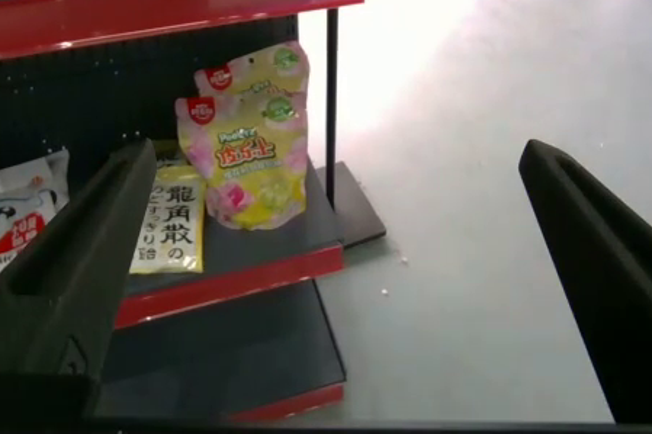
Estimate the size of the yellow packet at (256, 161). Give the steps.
True size: about 15.3 cm
Edge pixels: (195, 165), (307, 158)
Apparent size = sqrt((307 - 195)^2 + (165 - 158)^2) = 112 px
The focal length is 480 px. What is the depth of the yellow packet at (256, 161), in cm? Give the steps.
Depth = focal length * true size / apparent size = 480 * 15.3 / 112 = 65.6 cm
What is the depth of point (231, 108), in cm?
62.5
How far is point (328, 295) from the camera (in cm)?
121.7
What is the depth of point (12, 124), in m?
0.767
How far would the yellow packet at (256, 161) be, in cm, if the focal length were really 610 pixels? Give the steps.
Depth = focal length * true size / apparent size = 610 * 15.3 / 112 = 83.3 cm
